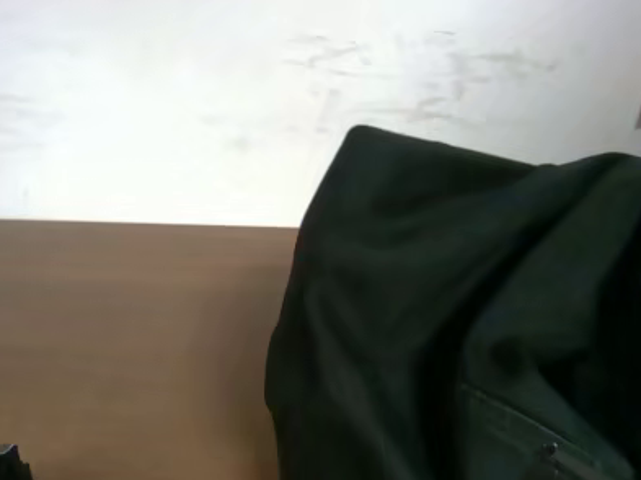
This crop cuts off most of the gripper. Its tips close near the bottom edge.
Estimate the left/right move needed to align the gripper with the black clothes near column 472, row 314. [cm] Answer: 9.2 to the right
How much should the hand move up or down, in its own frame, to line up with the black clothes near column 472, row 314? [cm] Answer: 4.6 down
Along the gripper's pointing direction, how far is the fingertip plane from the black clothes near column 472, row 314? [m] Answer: 0.147
